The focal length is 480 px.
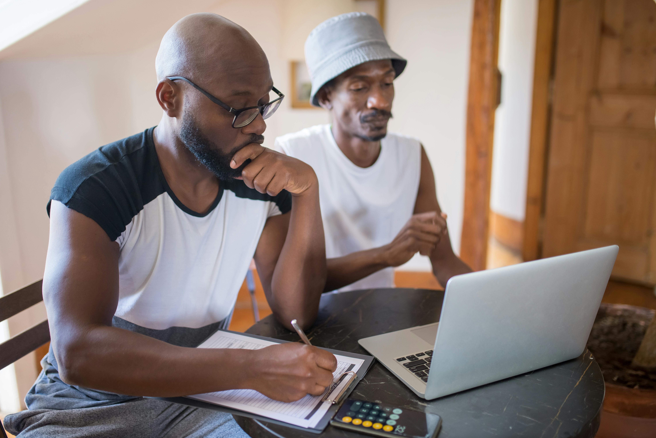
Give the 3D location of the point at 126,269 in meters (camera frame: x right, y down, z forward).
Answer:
(-0.46, 0.12, 1.11)

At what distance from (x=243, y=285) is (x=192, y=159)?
1815 millimetres

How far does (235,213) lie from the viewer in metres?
1.23

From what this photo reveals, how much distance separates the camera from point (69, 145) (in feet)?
6.56

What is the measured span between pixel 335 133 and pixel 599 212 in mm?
2462

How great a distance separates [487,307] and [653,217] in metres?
3.05

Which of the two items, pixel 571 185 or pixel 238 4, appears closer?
pixel 238 4

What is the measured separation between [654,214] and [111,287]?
132 inches

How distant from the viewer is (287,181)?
114 centimetres

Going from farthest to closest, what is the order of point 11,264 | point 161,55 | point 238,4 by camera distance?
point 238,4 → point 11,264 → point 161,55

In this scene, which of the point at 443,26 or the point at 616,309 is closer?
the point at 616,309

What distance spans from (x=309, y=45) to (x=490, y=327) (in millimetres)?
1279

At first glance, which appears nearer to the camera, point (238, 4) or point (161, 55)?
point (161, 55)

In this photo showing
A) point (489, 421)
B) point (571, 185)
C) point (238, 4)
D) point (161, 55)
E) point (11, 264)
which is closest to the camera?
point (489, 421)

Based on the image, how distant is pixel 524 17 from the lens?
3.70 meters

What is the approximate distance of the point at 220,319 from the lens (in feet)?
4.07

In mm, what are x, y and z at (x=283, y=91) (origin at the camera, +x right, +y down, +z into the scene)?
(-284, -805, 3042)

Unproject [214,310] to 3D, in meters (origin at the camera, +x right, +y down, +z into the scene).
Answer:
(-0.29, 0.23, 1.22)

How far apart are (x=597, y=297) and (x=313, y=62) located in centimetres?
121

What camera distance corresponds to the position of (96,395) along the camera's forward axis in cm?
102

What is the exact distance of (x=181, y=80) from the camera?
3.45 feet

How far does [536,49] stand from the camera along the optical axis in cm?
335

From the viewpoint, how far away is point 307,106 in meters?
3.04
